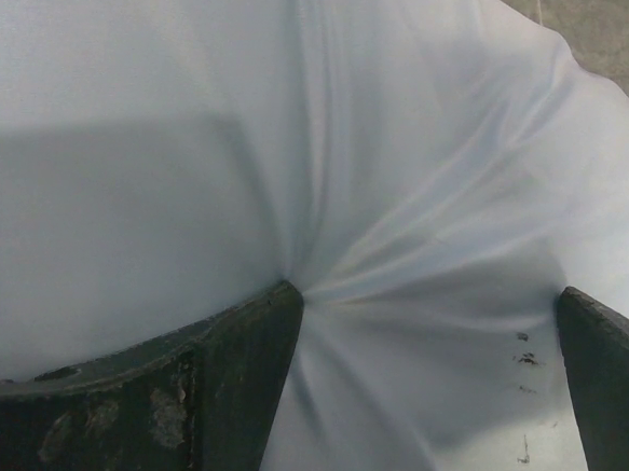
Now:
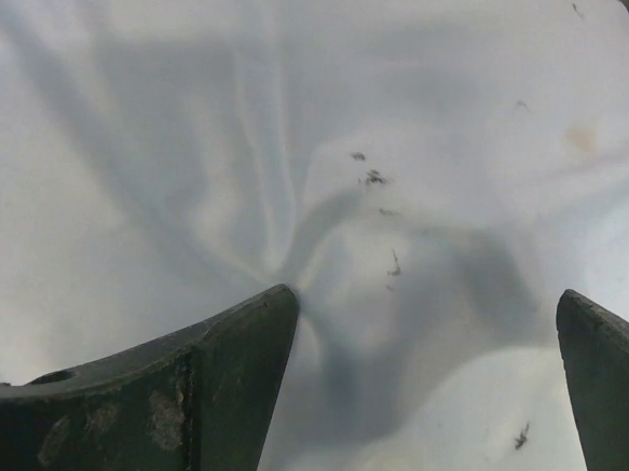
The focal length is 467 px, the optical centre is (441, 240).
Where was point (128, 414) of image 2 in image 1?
on the gripper
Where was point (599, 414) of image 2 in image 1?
on the gripper
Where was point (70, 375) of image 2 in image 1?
on the gripper
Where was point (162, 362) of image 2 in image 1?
on the gripper
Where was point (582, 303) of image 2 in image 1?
on the gripper
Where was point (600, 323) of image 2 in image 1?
on the gripper
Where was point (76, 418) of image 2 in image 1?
on the gripper
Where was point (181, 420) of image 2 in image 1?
on the gripper
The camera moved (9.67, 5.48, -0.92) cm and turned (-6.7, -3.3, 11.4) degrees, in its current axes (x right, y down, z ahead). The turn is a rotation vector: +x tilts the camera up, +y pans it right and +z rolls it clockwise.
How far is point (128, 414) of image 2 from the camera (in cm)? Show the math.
In image 1: it moves with the camera, so can't triangulate
Depth by eye ≈ 7.0 cm
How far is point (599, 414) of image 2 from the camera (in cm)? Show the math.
In image 1: it moves with the camera, so can't triangulate
Depth by eye ≈ 10.7 cm
